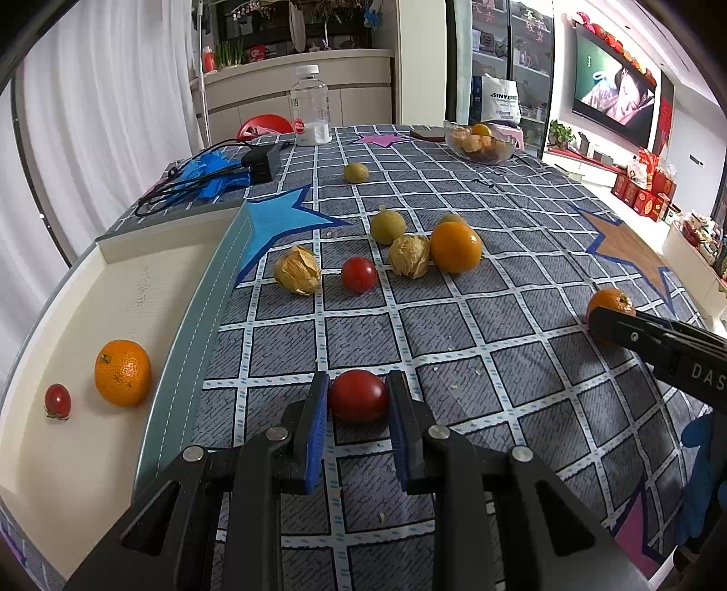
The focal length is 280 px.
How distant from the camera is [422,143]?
0.424 metres

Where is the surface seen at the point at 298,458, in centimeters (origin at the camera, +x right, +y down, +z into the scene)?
(-1.6, 4.1, 6.8)

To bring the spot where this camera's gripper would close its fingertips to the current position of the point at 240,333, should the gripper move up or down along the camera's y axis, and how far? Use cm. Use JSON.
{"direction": "up", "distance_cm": 2.1}

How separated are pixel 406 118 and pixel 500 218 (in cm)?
139.2

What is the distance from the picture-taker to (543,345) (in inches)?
5.41

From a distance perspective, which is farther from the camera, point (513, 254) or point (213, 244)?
point (213, 244)

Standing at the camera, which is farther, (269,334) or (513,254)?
(513,254)

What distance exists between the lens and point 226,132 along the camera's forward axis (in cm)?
120.7

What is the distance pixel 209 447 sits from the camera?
0.108 meters

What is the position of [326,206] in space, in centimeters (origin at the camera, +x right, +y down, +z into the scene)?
(-2.9, -10.1, 25.7)

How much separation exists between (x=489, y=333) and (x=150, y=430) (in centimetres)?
17.2

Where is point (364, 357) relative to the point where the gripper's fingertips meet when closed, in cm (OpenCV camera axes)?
(0.4, -1.1, 1.0)

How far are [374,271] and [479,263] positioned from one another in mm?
83

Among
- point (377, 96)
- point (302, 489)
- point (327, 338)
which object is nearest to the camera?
point (302, 489)

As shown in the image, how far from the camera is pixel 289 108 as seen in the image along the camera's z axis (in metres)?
1.207

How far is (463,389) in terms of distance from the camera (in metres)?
0.125

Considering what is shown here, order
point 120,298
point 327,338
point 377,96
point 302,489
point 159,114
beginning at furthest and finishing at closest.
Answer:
point 377,96
point 159,114
point 120,298
point 327,338
point 302,489

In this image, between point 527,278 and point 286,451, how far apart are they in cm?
19.0

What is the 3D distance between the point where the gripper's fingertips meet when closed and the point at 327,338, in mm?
31

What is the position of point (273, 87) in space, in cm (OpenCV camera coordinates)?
(-44.5, -119.5, 109.7)

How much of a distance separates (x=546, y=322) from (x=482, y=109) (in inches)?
69.51

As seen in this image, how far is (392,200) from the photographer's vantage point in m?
0.261

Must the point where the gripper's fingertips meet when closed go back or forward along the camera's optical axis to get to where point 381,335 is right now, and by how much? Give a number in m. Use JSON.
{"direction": "forward", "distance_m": 0.019}

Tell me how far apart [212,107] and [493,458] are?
1.748 m

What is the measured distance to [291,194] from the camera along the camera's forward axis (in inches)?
11.16

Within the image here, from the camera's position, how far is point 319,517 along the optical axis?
0.088 metres
